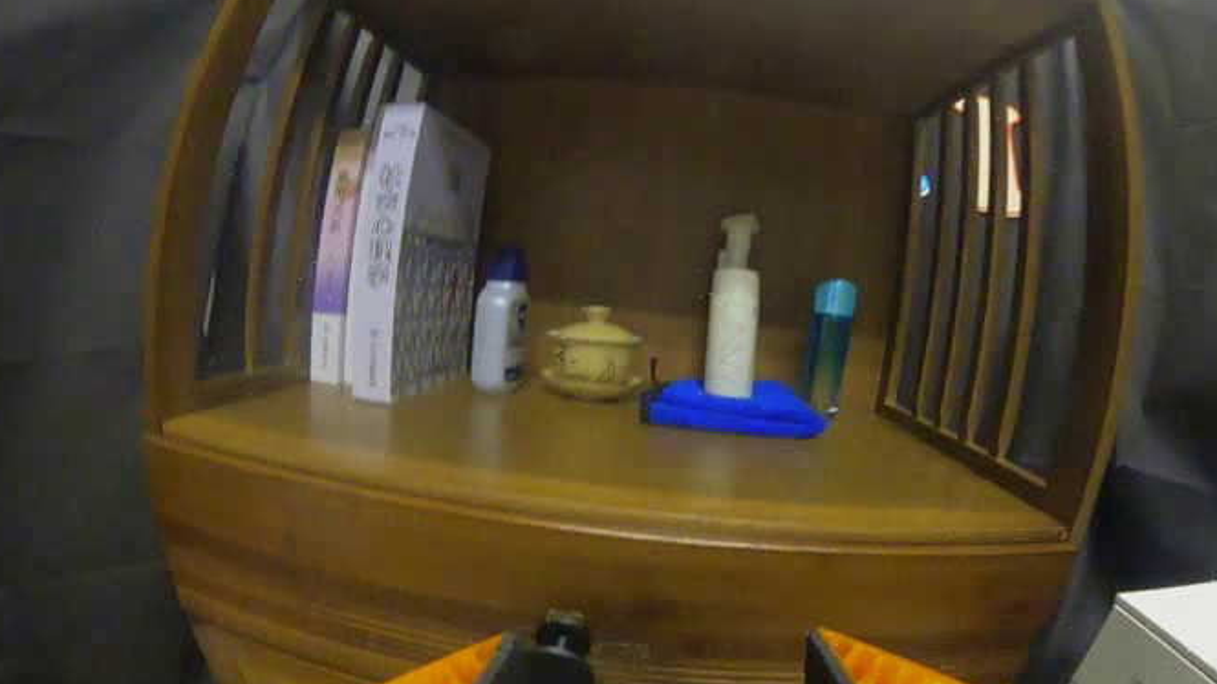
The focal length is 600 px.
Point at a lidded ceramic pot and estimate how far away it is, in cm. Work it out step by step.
Location: (593, 353)
Edges: (548, 353), (639, 353)
Size in pixels = 639 − 548 = 91 px
Physical size ≈ 7.6 cm
Depth = focal length × physical size ÷ size in pixels = 600 × 7.6 ÷ 91 = 50.1 cm
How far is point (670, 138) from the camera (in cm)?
56.6
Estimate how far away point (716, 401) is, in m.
0.449
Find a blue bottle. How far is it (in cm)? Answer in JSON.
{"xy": [829, 344], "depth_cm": 50.8}
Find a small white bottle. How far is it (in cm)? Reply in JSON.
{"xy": [498, 322], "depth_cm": 46.4}
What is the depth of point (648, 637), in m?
0.269
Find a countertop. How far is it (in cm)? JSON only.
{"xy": [612, 456], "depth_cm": 35.0}
